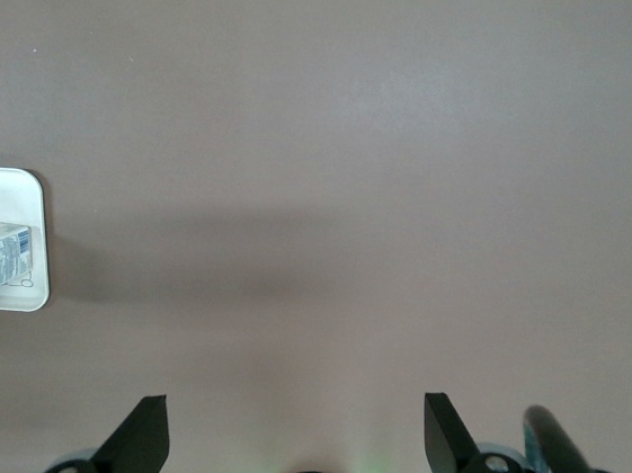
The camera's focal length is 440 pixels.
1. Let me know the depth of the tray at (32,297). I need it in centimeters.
About 67.9 cm from the camera.
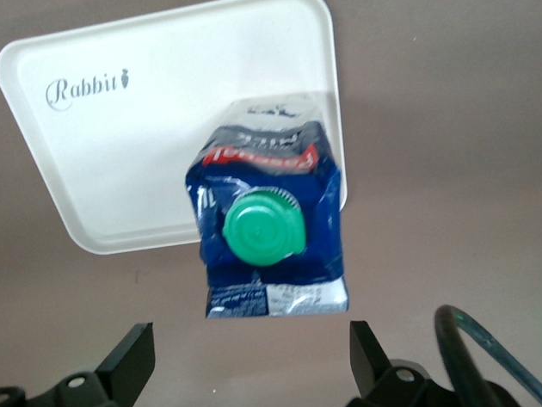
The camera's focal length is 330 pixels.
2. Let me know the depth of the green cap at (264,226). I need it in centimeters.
About 13.8 cm from the camera.
